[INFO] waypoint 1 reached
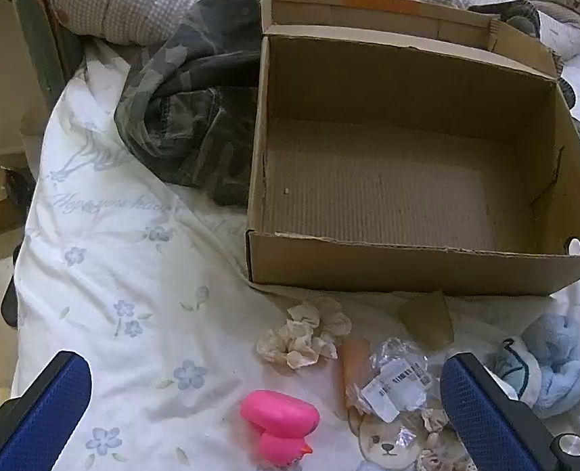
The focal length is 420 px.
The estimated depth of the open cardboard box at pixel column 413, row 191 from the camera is 14.9 inches.
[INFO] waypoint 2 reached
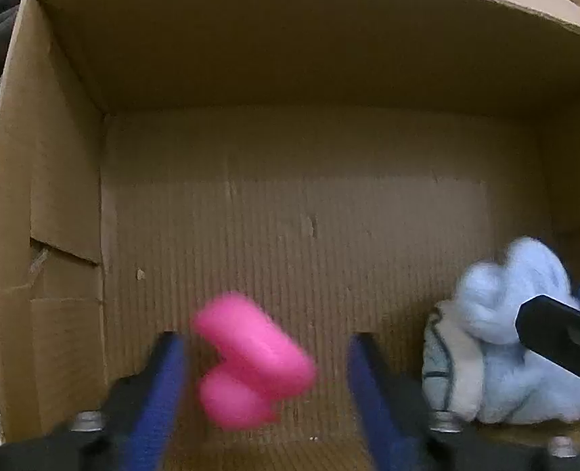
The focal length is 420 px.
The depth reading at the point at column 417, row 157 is 8.9 inches.
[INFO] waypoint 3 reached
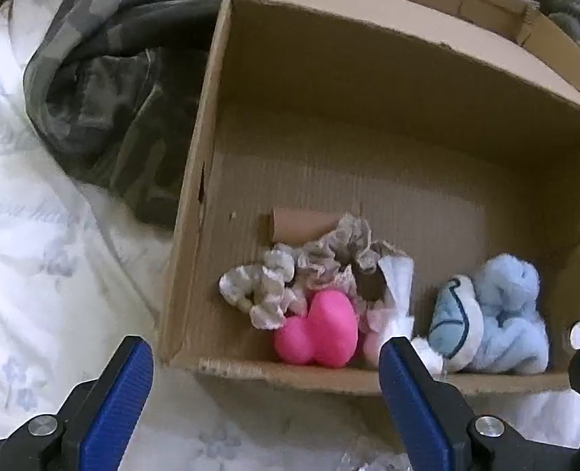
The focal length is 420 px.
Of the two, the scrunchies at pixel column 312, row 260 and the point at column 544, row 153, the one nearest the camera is the scrunchies at pixel column 312, row 260.
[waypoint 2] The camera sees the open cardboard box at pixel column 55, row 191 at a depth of 5.2 inches.
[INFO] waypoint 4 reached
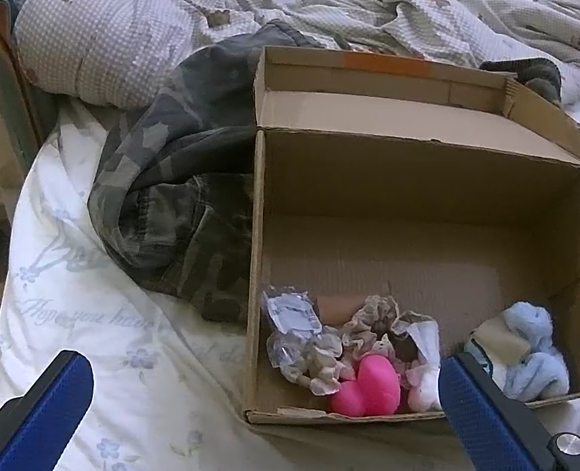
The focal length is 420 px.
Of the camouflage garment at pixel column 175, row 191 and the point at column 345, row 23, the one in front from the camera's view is the camouflage garment at pixel column 175, row 191.
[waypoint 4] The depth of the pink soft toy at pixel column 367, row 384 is 10.2 inches.
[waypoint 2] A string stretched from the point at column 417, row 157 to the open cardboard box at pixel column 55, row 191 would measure 7.3 inches.
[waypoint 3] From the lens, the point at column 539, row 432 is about 10.1 inches away.
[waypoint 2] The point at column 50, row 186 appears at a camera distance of 5.0 inches.
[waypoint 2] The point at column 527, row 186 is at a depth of 9.3 inches.
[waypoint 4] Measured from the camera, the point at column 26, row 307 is 12.1 inches away.
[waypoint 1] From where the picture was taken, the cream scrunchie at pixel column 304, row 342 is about 10.3 inches away.
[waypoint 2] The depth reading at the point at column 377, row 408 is 3.5 inches.
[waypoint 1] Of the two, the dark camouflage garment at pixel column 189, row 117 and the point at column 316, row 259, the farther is the dark camouflage garment at pixel column 189, row 117.
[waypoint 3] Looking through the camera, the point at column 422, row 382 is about 3.7 inches away.
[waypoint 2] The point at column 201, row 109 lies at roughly 8.2 inches from the camera.
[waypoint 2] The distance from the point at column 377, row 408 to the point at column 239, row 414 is 3.3 inches.
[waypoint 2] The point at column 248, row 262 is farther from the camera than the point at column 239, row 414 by 1.7 inches.
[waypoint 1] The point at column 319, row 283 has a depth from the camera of 12.0 inches.
